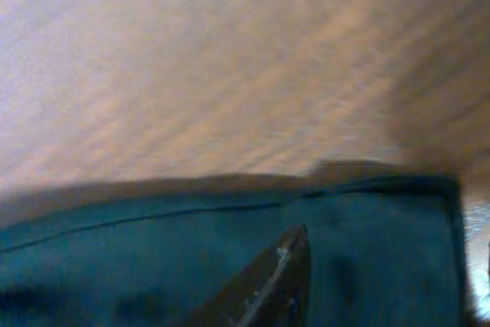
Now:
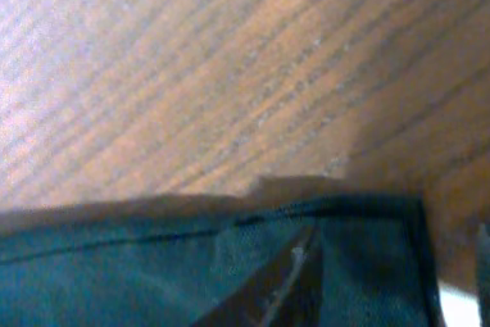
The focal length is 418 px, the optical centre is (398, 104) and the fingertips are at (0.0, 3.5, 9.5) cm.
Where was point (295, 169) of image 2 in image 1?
[350, 155]
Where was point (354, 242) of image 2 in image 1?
[400, 213]
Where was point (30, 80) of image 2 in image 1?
[116, 74]
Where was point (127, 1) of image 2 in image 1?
[207, 11]
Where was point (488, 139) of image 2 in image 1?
out of view
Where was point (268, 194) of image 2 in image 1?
[327, 174]
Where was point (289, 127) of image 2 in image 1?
[347, 120]
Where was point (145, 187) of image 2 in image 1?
[216, 167]
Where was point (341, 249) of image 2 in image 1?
[389, 218]
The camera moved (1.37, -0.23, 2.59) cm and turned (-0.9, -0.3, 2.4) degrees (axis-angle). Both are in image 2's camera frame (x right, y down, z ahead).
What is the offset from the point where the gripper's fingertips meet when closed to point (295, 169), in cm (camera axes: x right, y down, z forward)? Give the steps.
Same point in image 1: (350, 155)
Lens distortion: small
With the camera's turn undone = (350, 155) rotated by (0.9, 0.3, -2.4) degrees = (354, 150)
Shift in x = 354 - 295 = 59 px
Pixels from centre = 354 - 398 = -44 px
Depth = (focal length · move right - pixels from centre · move ahead) / shift = (418 · 1.37 - (-44) · 2.59) / 59 = (572.66 - (-113.96)) / 59 = 686.62 / 59 = 11.6 cm
Right of the camera = (x - centre x) · depth / focal length = (295 - 398) · 11.6 / 418 = -2.9 cm
Down from the camera = (y - centre y) · depth / focal length = (169 - 104) · 11.6 / 418 = 1.8 cm
Offset = (right, down, depth) - fingertips = (-2.9, 1.8, 11.6) - (0.0, 3.5, 9.5) = (-2.9, -1.7, 2.1) cm
Between the fingers? no
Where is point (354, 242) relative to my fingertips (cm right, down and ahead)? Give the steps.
Same point in image 1: (400, 213)
Lens distortion: small
With the camera's turn undone = (400, 213) rotated by (0.9, 0.3, -2.4) degrees = (407, 206)
Shift in x = 407 - 354 = 53 px
Pixels from centre = 407 - 398 = 9 px
Depth = (focal length · move right - pixels from centre · move ahead) / shift = (418 · 1.37 - 9 · 2.59) / 53 = (572.66 - 23.31) / 53 = 549.35 / 53 = 10.4 cm
Right of the camera = (x - centre x) · depth / focal length = (354 - 398) · 10.4 / 418 = -1.1 cm
Down from the camera = (y - centre y) · depth / focal length = (242 - 104) · 10.4 / 418 = 3.4 cm
Offset = (right, down, depth) - fingertips = (-1.1, 3.4, 10.4) - (0.0, 3.5, 9.5) = (-1.1, -0.1, 0.9) cm
Between the fingers? maybe
